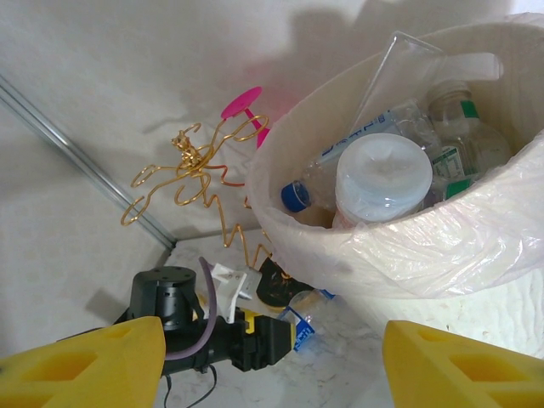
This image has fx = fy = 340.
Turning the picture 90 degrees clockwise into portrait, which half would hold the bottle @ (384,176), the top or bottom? bottom
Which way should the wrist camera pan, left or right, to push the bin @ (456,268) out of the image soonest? left
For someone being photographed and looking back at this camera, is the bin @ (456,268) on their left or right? left
